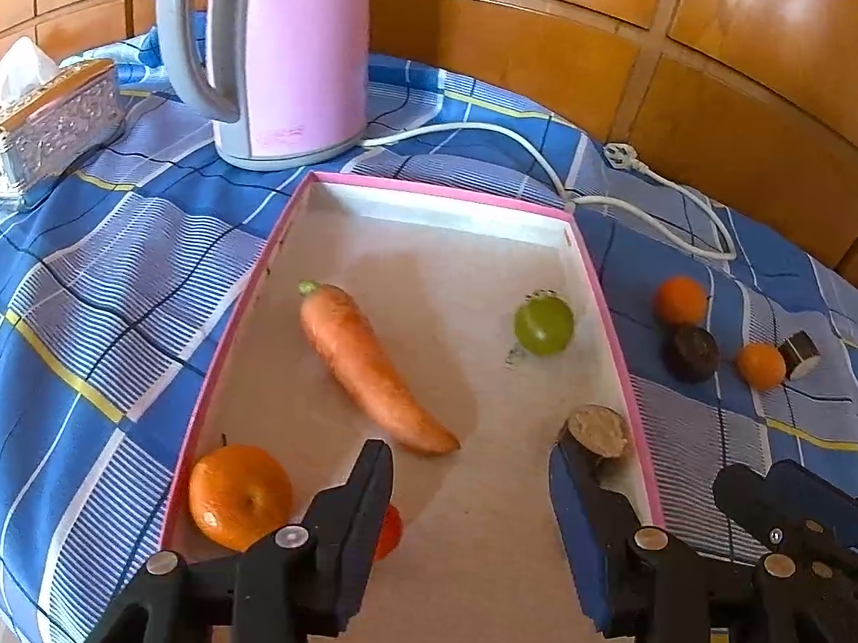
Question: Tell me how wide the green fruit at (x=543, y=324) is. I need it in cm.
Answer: That'd be about 3.2 cm.

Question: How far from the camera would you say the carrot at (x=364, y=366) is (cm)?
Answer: It's 18.7 cm away.

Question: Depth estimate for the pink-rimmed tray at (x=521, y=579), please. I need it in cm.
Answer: Close to 16.2 cm.

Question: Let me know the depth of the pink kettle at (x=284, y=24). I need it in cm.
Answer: Close to 23.9 cm.

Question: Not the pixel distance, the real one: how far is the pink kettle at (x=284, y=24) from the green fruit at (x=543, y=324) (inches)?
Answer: About 10.7 in.

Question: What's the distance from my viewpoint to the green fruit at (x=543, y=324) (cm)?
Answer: I'd estimate 22.8 cm.

